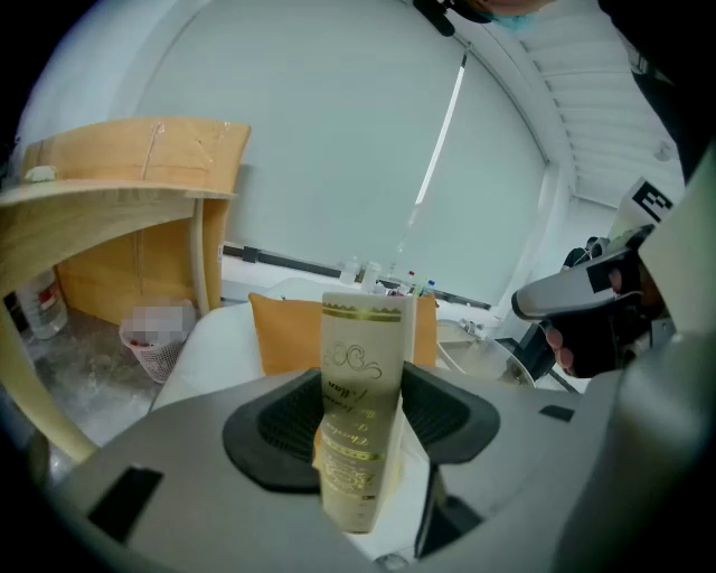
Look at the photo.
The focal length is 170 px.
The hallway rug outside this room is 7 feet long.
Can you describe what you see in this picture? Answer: A gripper holds a cream and gold item in a bright room with pale window blinds, a curved wooden piece of furniture on the left, an orange cushion on a white seat, and a hand with another gripper-like device on the right.
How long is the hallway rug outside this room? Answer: The hallway rug is 7 feet long.
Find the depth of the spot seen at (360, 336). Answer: approximately 8.6 centimetres
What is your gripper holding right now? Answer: My gripper is holding a cream-colored tube or box with gold lettering and trim.
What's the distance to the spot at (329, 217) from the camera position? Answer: approximately 81.9 centimetres
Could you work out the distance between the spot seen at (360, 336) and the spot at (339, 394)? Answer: approximately 4.2 centimetres
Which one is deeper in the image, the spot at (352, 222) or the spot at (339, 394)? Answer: the spot at (352, 222)
